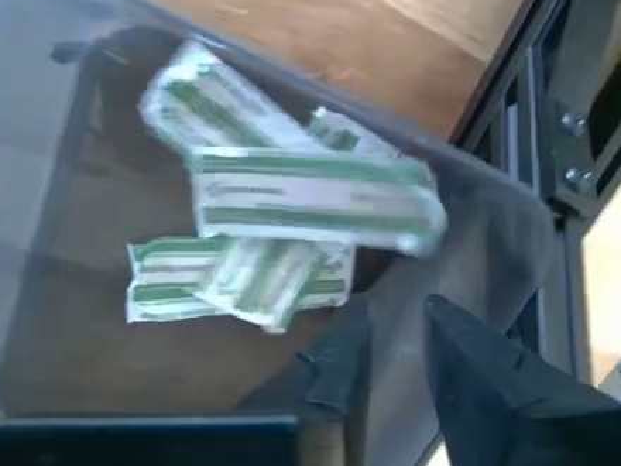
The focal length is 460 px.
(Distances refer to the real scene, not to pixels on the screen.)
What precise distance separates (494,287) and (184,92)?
11.3cm

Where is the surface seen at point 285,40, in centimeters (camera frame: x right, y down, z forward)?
(-0.9, -6.9, 16.6)

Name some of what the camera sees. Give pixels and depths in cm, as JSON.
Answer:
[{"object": "grey bin", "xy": [26, 336], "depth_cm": 19.5}]

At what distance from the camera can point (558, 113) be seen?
5.44 inches

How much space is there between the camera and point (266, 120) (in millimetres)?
141

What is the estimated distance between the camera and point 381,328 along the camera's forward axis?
0.205 metres

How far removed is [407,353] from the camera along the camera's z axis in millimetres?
209

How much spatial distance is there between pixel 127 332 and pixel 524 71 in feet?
0.611

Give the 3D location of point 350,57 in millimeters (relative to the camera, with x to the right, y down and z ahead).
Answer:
(15, -66, 172)

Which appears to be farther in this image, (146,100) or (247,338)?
(247,338)

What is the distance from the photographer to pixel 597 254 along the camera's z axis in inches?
8.92

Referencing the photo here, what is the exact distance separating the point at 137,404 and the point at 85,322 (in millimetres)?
50

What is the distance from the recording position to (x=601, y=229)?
0.721 feet

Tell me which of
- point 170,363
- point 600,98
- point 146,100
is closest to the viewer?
point 146,100

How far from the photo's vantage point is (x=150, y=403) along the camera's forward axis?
22.0 cm

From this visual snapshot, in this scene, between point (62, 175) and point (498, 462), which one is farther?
point (62, 175)

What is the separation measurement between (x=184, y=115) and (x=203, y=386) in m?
0.134

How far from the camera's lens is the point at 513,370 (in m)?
0.065
